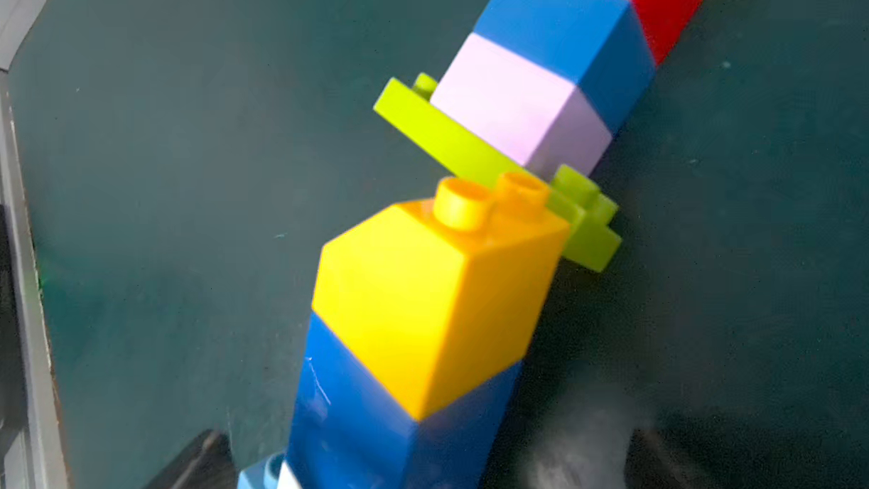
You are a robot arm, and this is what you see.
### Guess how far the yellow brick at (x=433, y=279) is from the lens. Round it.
3 inches

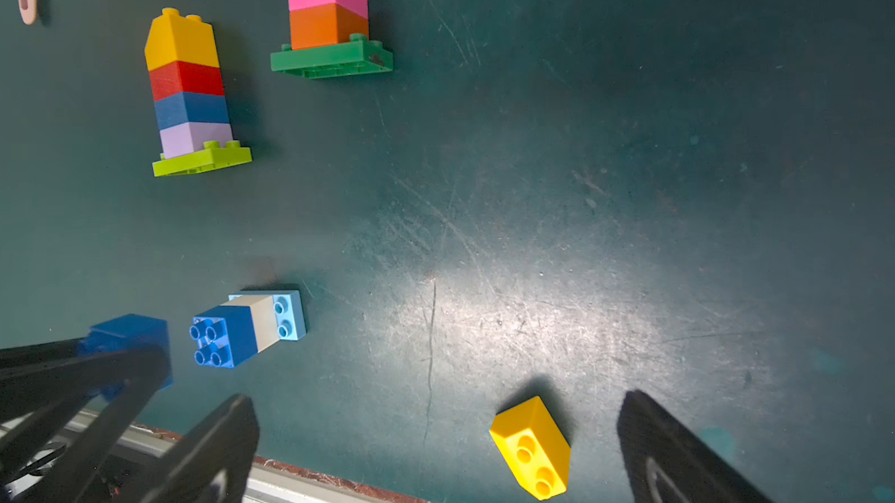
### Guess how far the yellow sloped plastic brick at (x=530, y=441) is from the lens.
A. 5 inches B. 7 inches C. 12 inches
B

